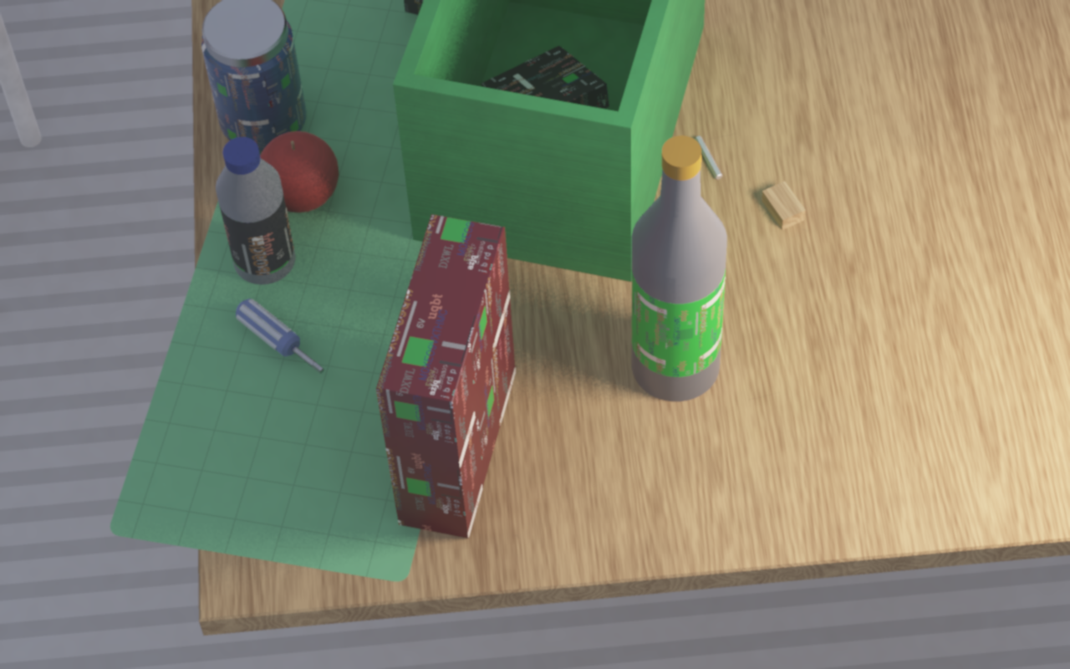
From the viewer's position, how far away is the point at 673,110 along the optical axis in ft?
7.185

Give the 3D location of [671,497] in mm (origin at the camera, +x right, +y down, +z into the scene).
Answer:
(114, 135, 2016)

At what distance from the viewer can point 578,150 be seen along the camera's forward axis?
6.539 ft

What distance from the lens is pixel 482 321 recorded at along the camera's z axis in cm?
188.6

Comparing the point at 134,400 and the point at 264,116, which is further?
the point at 134,400

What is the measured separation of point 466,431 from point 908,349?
422 mm

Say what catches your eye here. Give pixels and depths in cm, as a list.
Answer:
- screwdriver (272, 331): 209.2 cm
- block (783, 205): 215.6 cm

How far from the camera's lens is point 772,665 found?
2785 mm

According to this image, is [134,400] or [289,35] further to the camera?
[134,400]

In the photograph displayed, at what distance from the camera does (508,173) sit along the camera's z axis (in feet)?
6.712

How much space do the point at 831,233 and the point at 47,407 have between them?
4.033 ft

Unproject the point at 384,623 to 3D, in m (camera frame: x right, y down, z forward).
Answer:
(-0.175, 0.337, 2.830)

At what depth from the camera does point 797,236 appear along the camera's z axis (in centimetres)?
215.6

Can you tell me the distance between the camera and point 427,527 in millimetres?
2000

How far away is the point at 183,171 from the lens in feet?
10.503

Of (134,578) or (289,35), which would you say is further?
(134,578)

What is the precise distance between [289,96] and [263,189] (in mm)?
160

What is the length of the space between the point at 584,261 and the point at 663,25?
0.230m
